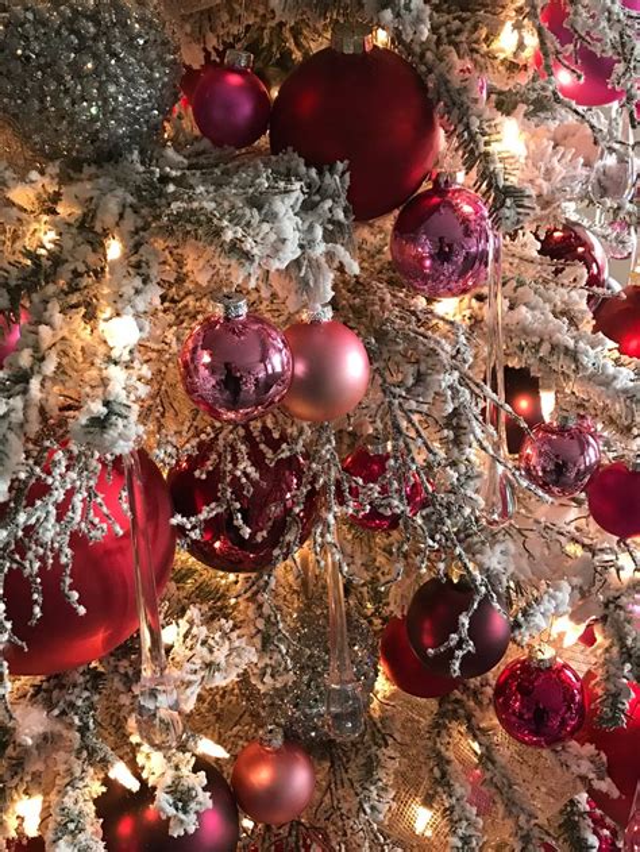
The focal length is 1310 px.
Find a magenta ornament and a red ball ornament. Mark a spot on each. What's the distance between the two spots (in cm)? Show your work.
Magenta ornament: at (235, 363), depth ~ 75.2 cm
Red ball ornament: at (359, 119), depth ~ 79.2 cm
Difference in the image plane ~ 16.7 cm
Depth difference = 79.2 - 75.2 = 4.0 cm
Distance = sqrt(difference in the image plane**2 + depth difference**2) = sqrt(16.7**2 + 4.0**2) = 17.2 cm
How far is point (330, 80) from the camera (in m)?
0.795
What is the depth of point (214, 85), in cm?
82.5
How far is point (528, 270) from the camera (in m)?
0.932
